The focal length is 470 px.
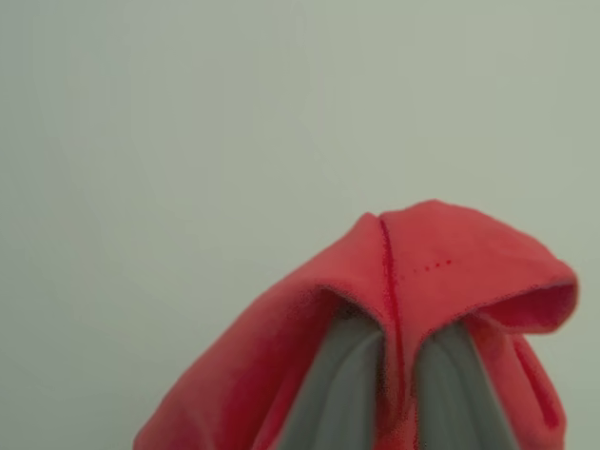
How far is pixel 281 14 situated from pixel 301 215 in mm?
181

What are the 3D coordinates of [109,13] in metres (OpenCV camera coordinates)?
(-0.157, -0.177, 0.422)

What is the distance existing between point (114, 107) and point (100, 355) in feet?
0.791

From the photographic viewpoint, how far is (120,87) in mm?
437

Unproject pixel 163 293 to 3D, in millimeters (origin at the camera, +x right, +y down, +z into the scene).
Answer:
(-131, 67, 483)

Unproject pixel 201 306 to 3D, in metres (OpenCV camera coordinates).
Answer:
(-0.096, 0.081, 0.487)

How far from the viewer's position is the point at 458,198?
0.457 metres

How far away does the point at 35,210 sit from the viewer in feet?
1.520

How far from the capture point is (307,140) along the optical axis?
1.472 feet

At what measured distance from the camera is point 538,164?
450 millimetres

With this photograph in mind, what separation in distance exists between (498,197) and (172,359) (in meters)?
0.371

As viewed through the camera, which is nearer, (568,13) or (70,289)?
(568,13)

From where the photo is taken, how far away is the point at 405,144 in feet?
1.468

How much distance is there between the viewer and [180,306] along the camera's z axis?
1.597 ft

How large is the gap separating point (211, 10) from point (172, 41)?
43mm

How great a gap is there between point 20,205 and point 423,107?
14.94 inches

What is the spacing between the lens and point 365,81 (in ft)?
1.421

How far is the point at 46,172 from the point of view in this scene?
1.494 feet

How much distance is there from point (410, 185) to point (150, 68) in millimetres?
256
